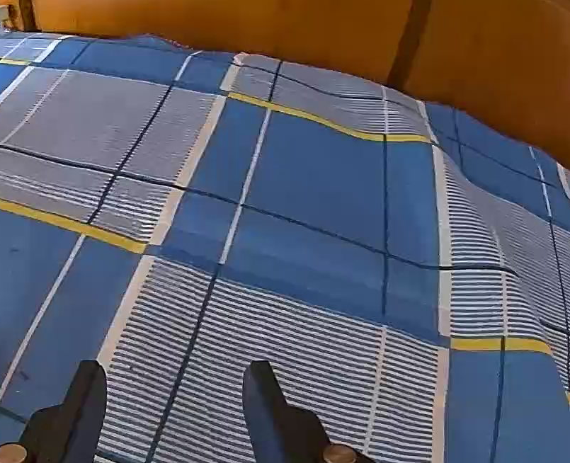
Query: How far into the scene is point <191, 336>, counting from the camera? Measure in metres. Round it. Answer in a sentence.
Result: The camera sees point <191, 336> at a depth of 0.20 metres.
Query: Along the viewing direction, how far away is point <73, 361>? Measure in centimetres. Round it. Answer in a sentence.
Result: The depth of point <73, 361> is 18 centimetres.
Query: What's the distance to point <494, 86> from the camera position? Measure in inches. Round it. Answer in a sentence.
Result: Point <494, 86> has a depth from the camera of 15 inches.
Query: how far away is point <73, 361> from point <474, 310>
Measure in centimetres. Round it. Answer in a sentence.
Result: Measured in 3D, the distance from point <474, 310> to point <73, 361> is 22 centimetres.
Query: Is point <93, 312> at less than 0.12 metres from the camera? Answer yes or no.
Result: No.
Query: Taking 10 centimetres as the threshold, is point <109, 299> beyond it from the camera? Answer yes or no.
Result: Yes.
